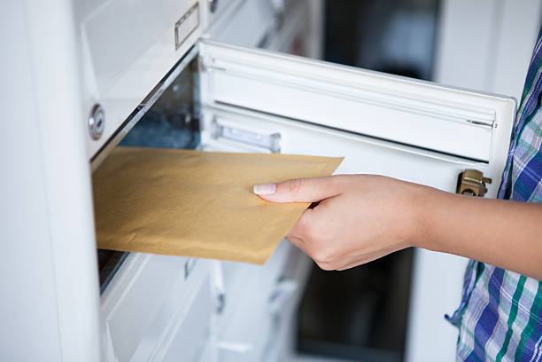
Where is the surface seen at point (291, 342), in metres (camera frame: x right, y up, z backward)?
(0.07, -0.57, -2.21)

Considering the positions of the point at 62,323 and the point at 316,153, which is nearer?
the point at 62,323

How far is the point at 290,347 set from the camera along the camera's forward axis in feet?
7.18

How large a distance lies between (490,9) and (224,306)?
1026mm

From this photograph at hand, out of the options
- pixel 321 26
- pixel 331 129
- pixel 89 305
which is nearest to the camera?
pixel 89 305

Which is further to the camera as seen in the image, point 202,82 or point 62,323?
point 202,82

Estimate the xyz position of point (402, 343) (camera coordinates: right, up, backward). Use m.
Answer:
(0.46, -0.57, -2.18)

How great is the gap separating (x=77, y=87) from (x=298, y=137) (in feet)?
1.41

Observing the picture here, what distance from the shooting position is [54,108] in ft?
1.67

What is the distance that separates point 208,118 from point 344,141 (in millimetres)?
215

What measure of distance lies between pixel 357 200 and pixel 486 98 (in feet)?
0.72

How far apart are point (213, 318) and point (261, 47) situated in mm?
531

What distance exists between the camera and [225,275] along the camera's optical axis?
115 centimetres

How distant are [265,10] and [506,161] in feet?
1.98

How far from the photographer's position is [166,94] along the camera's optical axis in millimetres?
875

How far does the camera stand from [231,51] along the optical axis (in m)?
0.87

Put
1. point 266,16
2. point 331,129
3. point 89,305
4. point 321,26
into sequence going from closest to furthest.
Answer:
point 89,305
point 331,129
point 266,16
point 321,26

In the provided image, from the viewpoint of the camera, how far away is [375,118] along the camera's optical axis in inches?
32.7

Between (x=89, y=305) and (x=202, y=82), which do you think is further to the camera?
(x=202, y=82)

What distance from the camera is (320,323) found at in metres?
2.22

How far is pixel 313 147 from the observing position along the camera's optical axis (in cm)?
89

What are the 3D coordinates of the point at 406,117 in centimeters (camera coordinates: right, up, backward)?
(18, 8, -82)

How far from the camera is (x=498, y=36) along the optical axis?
162 centimetres
